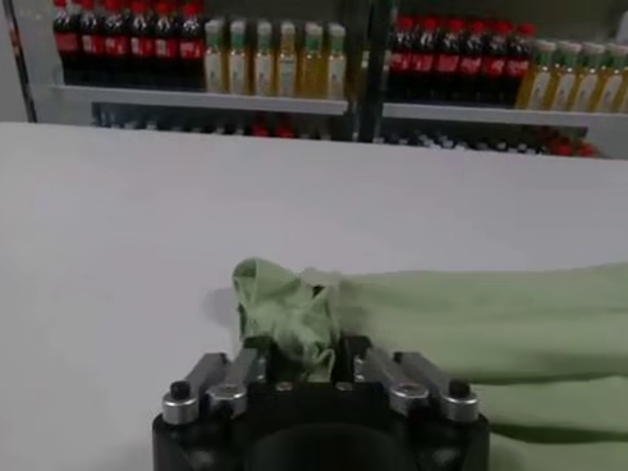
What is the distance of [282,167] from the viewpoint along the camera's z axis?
20.42 inches

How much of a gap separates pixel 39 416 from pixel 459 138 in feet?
5.25

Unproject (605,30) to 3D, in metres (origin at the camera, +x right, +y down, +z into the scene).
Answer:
(1.035, -0.731, 1.593)

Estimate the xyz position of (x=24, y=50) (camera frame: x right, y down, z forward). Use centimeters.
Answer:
(-79.5, -50.9, 109.9)

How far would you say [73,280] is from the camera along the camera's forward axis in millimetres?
285

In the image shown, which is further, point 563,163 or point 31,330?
point 563,163

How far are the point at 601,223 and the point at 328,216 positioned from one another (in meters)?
0.29

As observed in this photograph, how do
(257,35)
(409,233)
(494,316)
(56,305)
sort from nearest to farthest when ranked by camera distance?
(56,305)
(494,316)
(409,233)
(257,35)

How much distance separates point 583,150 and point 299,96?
95.7cm

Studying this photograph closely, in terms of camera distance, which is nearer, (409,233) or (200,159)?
(409,233)

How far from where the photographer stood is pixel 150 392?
0.700 ft

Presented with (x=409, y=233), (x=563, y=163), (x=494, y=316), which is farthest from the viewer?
(x=563, y=163)

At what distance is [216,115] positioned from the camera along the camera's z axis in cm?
150.4

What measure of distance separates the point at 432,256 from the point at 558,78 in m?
1.24

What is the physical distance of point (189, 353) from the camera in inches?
9.43

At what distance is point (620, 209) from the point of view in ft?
1.64

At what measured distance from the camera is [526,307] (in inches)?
12.16

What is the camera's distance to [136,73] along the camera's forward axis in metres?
1.22

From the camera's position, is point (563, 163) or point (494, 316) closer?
point (494, 316)

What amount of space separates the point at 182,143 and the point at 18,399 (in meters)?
0.42

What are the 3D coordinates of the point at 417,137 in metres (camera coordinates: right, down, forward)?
(0.357, -0.340, 1.507)

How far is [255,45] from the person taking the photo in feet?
4.07

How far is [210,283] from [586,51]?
144.6cm
